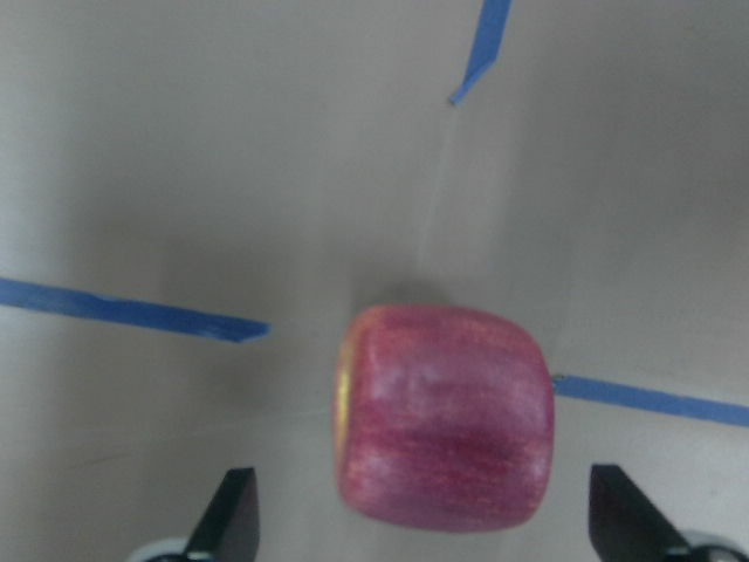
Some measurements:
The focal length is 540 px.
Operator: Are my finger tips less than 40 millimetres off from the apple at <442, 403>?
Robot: Yes
